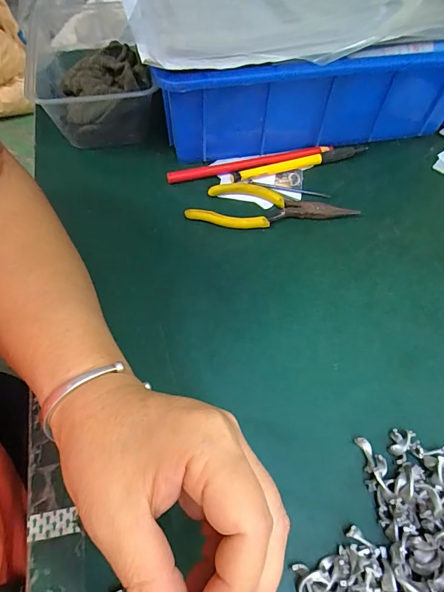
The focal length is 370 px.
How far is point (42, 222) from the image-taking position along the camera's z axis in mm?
241

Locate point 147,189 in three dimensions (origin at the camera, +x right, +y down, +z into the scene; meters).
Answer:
(-0.068, -0.098, 0.343)

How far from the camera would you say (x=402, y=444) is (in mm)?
227

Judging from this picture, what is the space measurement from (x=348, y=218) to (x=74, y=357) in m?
0.253

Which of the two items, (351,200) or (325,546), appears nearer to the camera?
(325,546)

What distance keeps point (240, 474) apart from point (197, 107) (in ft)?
0.925

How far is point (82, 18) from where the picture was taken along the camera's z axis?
0.644 m

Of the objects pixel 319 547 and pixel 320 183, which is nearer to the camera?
pixel 319 547

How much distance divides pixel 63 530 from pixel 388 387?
0.705ft

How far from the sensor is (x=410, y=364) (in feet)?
0.855

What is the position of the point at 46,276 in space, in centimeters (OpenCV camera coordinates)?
(-10.1, -1.1, 21.6)

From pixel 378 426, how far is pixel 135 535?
0.541 ft

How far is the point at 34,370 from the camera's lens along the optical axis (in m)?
0.188

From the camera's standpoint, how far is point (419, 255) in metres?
0.310

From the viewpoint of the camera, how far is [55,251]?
0.762ft

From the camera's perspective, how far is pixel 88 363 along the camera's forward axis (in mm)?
186

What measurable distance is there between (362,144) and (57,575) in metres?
0.413

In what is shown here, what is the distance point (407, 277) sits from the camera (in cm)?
29.9

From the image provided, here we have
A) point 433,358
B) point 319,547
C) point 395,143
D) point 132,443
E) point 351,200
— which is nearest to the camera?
point 132,443

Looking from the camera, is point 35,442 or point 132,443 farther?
point 35,442

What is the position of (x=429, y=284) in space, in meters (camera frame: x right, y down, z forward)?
(0.164, -0.009, 0.295)

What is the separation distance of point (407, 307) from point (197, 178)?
21.0 cm

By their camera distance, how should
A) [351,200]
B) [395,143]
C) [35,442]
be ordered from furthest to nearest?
[395,143]
[351,200]
[35,442]
